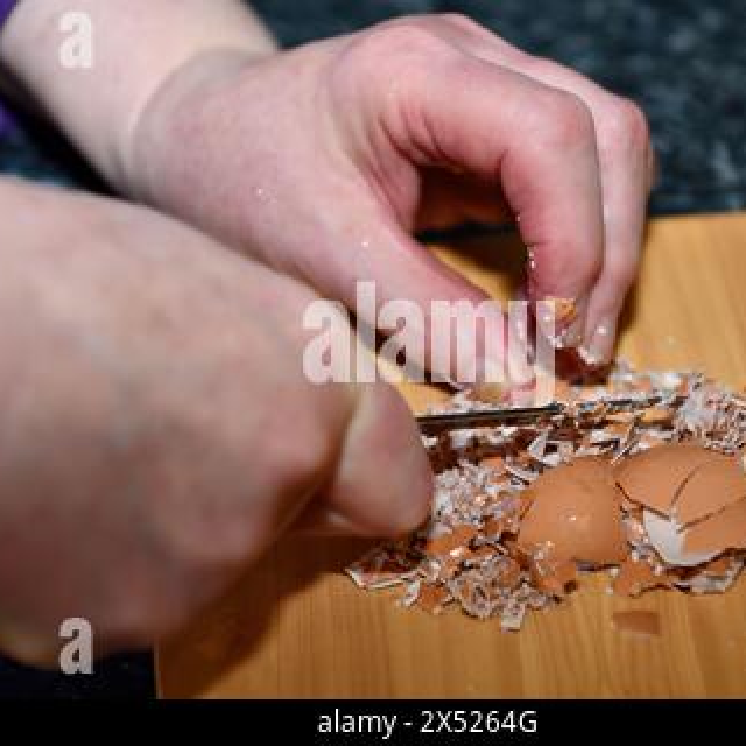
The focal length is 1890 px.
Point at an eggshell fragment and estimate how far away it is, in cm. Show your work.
Location: (576, 514)
Endpoints: (553, 469), (602, 562)
Span in pixels = √((602 - 553)² + (562 - 469)²) = 105 px
True span ≈ 3.2 cm
Depth = focal length · true span / span in pixels = 1890 · 3.2 / 105 = 57.6 cm
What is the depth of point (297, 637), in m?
0.57
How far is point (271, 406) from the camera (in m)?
0.48
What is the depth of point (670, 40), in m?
0.85
